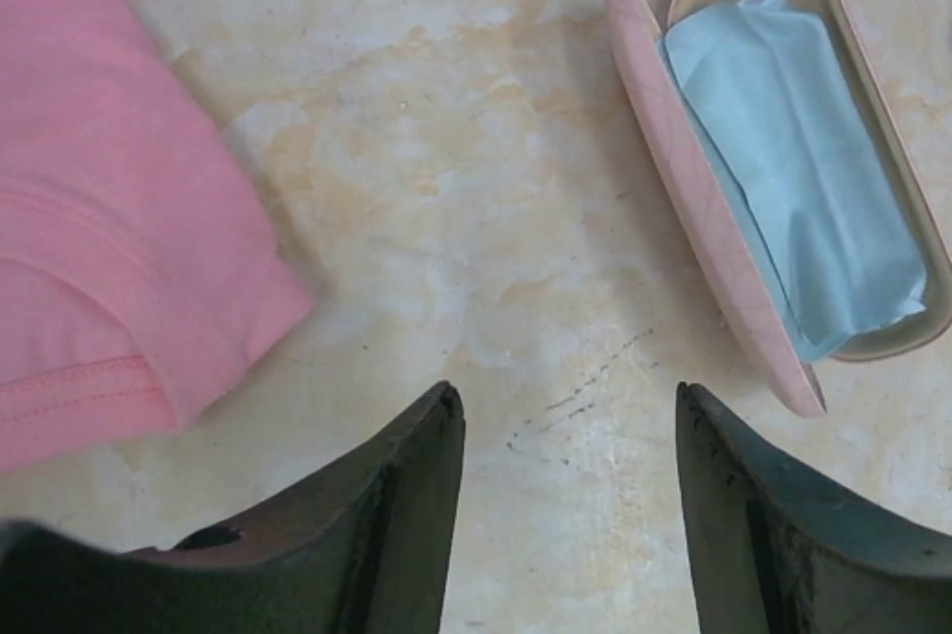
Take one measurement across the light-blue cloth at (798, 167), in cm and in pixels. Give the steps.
Real size: about 13.0 cm
Opposite edges: (728, 4), (868, 331)
Size in pixels = sqrt((868 - 728)^2 + (331 - 4)^2) = 356 px
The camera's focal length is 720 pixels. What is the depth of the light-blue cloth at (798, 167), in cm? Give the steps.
Distance from the camera = focal length * real size / size in pixels = 720 * 13.0 / 356 = 26.3 cm
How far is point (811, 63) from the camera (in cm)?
25.5
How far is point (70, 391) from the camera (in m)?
0.186
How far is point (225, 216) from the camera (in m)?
0.203
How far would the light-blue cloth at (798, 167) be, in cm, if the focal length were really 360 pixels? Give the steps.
Distance from the camera = focal length * real size / size in pixels = 360 * 13.0 / 356 = 13.1 cm
